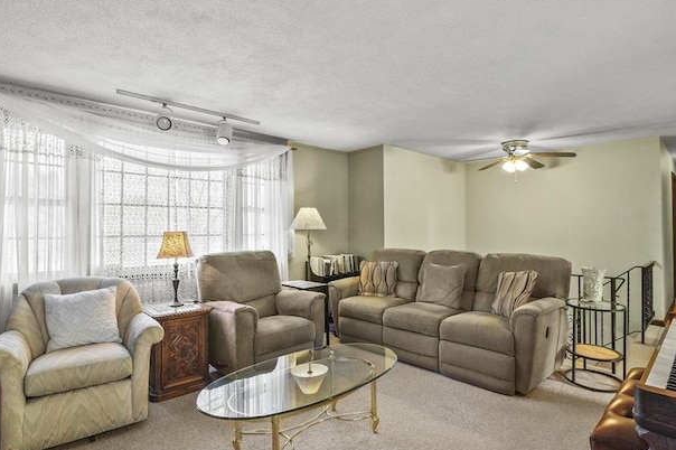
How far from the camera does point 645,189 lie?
471 cm

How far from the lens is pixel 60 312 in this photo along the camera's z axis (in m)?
2.66

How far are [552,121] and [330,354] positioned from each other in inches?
131

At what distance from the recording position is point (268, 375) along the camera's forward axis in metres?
2.34

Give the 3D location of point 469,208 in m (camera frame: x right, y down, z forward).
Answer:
(2.30, -0.28, 6.51)

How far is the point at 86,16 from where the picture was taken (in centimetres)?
202

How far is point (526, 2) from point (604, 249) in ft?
14.3

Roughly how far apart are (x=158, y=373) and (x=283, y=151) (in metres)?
2.72

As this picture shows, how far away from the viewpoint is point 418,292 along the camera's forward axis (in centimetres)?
404

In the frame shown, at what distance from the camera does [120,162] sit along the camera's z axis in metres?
3.50

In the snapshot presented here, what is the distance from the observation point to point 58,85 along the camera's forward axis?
2963 millimetres

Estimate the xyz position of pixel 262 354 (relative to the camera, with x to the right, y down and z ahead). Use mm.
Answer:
(-634, 1088, 3150)

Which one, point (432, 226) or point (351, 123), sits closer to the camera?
point (351, 123)

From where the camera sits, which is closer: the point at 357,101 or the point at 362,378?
the point at 362,378

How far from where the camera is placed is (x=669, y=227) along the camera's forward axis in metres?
5.25

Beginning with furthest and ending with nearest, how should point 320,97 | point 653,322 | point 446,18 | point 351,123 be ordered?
1. point 653,322
2. point 351,123
3. point 320,97
4. point 446,18

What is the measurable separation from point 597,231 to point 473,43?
4.10 m

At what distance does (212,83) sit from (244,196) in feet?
5.30

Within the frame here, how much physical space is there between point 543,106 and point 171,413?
4.05m

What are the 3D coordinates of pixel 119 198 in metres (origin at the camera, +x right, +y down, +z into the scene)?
(-2.01, -0.24, 3.49)

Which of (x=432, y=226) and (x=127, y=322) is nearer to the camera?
(x=127, y=322)

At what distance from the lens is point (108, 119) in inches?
133

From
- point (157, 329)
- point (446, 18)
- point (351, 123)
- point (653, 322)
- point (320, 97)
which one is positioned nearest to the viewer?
point (446, 18)
